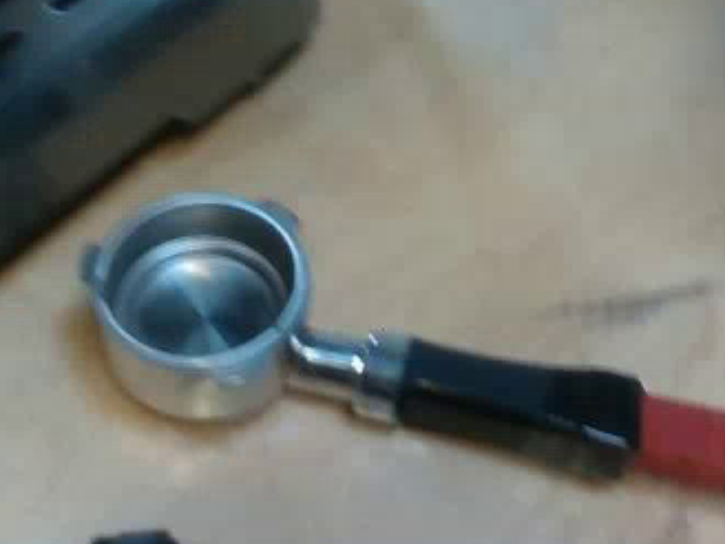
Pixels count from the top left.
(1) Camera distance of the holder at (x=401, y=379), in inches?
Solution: About 15.0 in
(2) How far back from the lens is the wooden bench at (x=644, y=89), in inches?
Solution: About 19.9 in
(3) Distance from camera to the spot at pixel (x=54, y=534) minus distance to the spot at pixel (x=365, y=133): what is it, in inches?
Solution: About -4.2 in
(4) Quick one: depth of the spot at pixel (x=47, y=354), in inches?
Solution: About 15.6 in
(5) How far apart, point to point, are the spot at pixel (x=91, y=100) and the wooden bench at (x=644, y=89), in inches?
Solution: About 8.5 in
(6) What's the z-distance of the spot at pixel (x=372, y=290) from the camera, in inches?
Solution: About 16.9 in
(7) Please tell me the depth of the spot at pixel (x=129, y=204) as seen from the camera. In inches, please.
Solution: About 17.1 in
